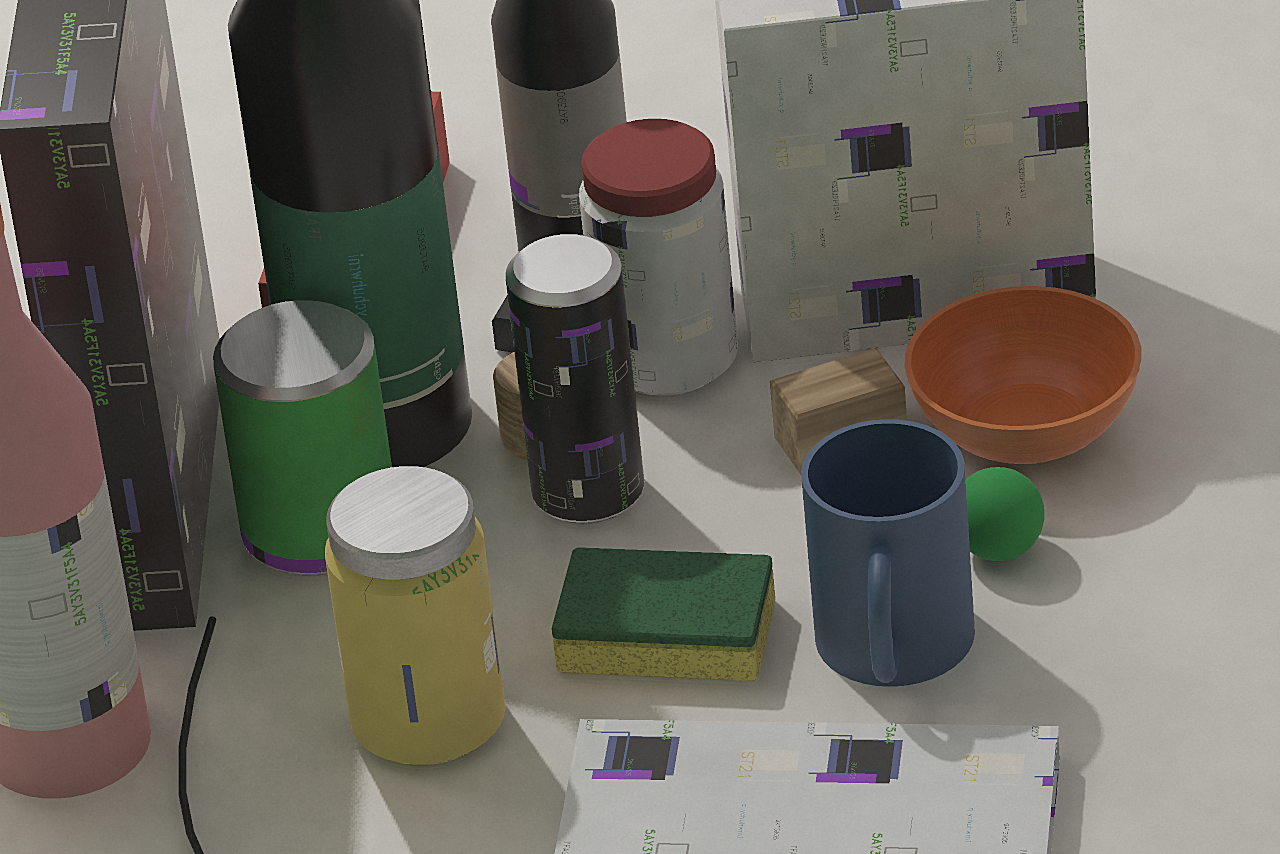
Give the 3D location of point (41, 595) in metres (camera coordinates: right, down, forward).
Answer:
(-0.258, 0.073, 2.478)

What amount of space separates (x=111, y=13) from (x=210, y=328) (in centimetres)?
26.2

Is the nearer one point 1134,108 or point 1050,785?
point 1050,785

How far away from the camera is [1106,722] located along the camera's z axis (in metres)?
2.530

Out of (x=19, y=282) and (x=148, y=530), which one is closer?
(x=148, y=530)

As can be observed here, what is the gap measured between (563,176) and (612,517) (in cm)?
19.9

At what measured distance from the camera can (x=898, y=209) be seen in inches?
106.67

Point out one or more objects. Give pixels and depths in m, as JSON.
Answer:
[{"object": "block", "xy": [833, 400], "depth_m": 2.669}, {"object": "ball", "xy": [1002, 513], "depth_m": 2.596}]

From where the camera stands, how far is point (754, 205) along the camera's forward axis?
2.701 metres

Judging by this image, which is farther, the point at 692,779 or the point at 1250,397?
the point at 1250,397

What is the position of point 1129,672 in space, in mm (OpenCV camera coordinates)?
(218, 109, 2555)

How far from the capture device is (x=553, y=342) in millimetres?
2602

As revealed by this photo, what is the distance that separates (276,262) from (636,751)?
1.015 ft

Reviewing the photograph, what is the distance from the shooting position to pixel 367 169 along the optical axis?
2.605 metres

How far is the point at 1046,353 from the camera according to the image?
272.0cm

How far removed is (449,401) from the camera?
106.64 inches

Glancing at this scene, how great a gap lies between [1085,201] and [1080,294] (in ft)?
0.148

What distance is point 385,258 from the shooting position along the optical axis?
263.7cm
